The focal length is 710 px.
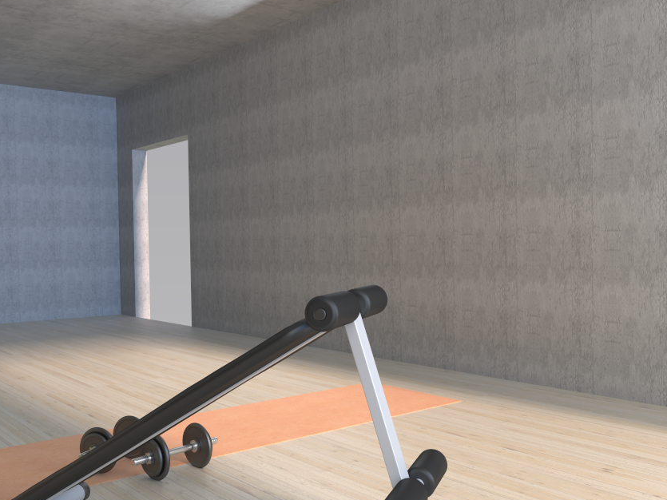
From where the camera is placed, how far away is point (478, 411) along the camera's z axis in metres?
3.61

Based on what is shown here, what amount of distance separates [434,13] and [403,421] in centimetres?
283

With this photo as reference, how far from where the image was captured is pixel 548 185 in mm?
4186

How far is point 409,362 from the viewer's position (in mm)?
5076

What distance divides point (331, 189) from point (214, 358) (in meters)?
1.62

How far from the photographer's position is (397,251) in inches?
203

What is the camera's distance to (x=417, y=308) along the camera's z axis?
16.4ft

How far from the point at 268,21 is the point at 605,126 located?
323 cm

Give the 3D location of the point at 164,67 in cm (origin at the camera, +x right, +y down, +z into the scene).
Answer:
(-179, -194, 753)

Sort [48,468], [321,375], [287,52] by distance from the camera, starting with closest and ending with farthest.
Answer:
[48,468], [321,375], [287,52]

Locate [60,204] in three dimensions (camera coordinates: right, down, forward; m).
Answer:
(-3.32, -0.55, 8.53)

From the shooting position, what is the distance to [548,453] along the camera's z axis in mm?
2889

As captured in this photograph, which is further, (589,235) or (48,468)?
(589,235)

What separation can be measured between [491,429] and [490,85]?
2.24 metres

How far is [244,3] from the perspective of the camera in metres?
5.60

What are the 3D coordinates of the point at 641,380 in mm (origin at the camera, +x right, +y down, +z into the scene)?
(1623, 690, 3772)

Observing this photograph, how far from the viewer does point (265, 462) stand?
279 centimetres

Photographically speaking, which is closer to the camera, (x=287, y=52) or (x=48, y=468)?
(x=48, y=468)

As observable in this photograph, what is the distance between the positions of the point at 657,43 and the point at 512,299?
1.63 m

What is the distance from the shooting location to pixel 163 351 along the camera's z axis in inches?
227

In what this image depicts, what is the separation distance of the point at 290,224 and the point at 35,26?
2.76m

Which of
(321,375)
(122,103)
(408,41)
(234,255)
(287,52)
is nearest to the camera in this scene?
(321,375)

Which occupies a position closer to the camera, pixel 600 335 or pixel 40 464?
pixel 40 464
